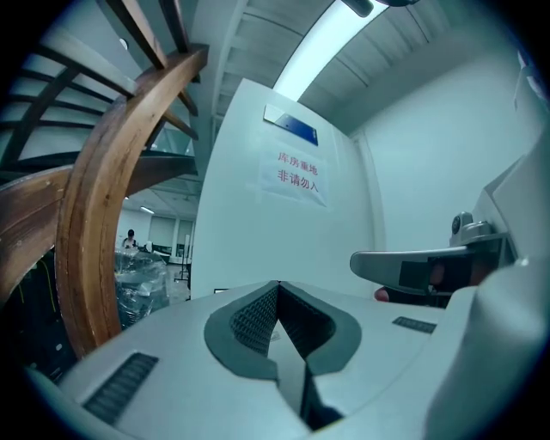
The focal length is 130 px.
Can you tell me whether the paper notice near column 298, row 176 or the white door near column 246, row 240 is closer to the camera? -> the white door
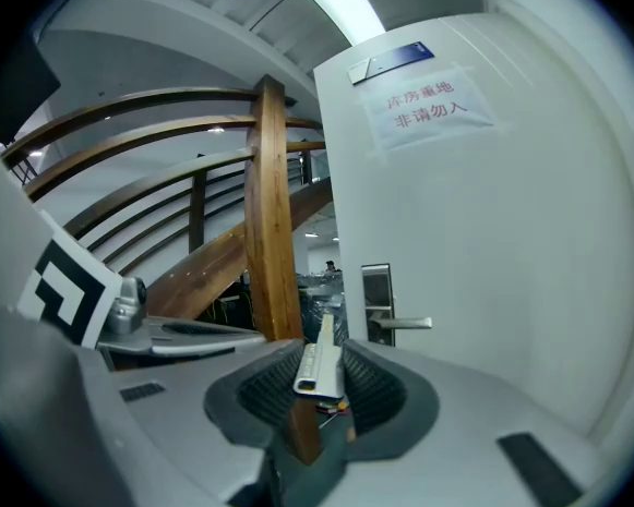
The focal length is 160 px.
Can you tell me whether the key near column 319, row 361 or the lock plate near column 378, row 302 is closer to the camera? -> the key
